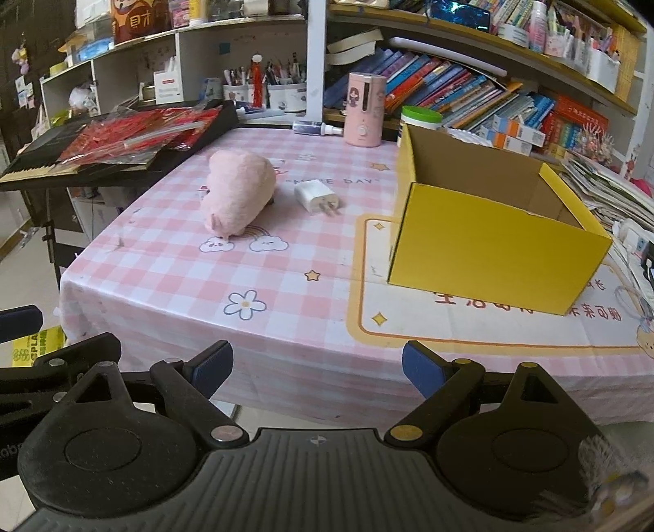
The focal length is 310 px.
Which of the pink cylindrical humidifier or the pink plush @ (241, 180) would come nearer the other if slid leftward in the camera's view?
the pink cylindrical humidifier

To bring the camera into contact with one of the pink plush or the pink cylindrical humidifier, which needs more travel?
the pink cylindrical humidifier

Which arrow key, right or left, moves a cursor on this image from the pink cylindrical humidifier toward the pink plush?
left

A rangefinder aimed at the pink plush accidentally measured the pink cylindrical humidifier instead. Is the resulting reading for the pink plush too high or too low?
too high

